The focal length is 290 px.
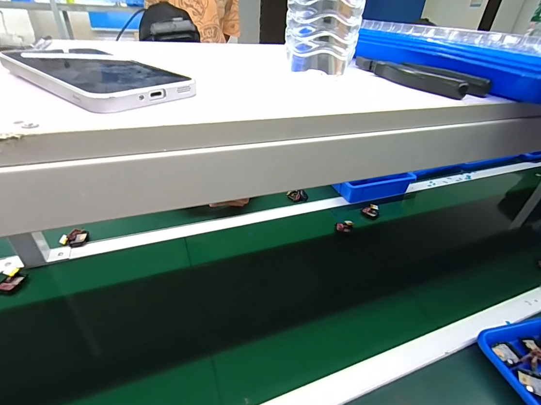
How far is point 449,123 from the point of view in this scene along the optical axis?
0.247m

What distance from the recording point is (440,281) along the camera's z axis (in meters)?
0.637

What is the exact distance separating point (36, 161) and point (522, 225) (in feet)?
6.005

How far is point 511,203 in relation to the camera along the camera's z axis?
59.35 inches

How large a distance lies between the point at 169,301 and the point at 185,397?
0.733 feet

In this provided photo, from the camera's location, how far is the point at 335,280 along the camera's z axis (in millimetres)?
639

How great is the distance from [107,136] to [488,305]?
729 mm

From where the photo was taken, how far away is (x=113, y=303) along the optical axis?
0.607m

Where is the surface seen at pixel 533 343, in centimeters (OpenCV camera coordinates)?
(45.6, 24.4, 50.4)

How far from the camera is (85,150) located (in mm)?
157

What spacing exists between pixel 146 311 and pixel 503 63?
0.685m

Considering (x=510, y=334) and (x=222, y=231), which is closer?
(x=510, y=334)

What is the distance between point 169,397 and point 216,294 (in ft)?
0.770

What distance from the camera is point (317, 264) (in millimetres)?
677

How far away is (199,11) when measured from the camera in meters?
1.360

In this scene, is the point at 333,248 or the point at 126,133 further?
the point at 333,248

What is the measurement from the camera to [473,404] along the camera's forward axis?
433mm

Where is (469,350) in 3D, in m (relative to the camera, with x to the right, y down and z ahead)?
(0.338, 0.251, 0.493)

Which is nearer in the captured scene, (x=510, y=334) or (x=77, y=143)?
(x=77, y=143)

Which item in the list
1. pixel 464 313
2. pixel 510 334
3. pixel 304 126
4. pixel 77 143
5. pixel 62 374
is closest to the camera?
pixel 77 143

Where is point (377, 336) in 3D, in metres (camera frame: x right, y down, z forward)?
(0.195, 0.245, 0.529)

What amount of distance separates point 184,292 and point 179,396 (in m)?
0.220

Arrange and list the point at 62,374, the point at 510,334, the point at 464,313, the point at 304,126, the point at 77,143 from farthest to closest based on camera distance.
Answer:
1. the point at 62,374
2. the point at 464,313
3. the point at 510,334
4. the point at 304,126
5. the point at 77,143
